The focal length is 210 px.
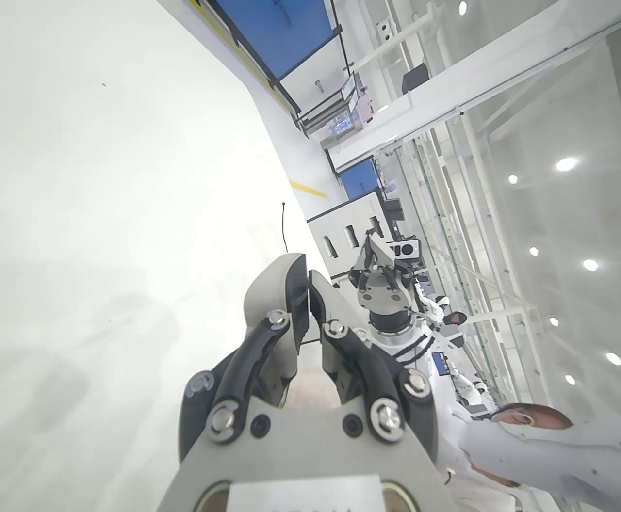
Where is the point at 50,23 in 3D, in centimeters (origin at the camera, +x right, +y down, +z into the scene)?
(-21.2, -20.0, 18.1)

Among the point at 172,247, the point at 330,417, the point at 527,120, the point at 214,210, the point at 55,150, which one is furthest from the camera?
the point at 527,120

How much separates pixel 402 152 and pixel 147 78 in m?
4.422

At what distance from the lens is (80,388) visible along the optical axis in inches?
5.23

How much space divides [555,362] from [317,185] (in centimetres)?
466.8

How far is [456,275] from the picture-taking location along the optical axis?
4.086m

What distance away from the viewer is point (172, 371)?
18.5 centimetres

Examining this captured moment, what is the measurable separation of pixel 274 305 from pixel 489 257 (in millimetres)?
4760

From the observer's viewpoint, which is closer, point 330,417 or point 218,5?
point 330,417

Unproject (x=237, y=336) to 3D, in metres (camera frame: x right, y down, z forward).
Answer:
(-0.082, 0.089, 0.260)

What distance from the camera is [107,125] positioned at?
0.198 metres

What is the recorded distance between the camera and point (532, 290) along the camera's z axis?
3424mm

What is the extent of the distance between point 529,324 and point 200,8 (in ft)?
18.287

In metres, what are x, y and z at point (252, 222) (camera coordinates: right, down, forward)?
(-0.091, -0.069, 0.371)

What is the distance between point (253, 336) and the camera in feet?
0.273

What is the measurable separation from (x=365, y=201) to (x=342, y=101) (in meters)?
2.055

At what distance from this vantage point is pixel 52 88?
0.167 metres

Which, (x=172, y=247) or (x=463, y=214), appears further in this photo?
(x=463, y=214)

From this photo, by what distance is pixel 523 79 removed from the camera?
2112 mm

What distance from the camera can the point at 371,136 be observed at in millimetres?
2816

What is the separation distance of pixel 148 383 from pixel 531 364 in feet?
18.631

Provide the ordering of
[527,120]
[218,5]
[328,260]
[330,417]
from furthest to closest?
[527,120]
[218,5]
[328,260]
[330,417]

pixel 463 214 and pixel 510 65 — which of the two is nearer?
pixel 510 65
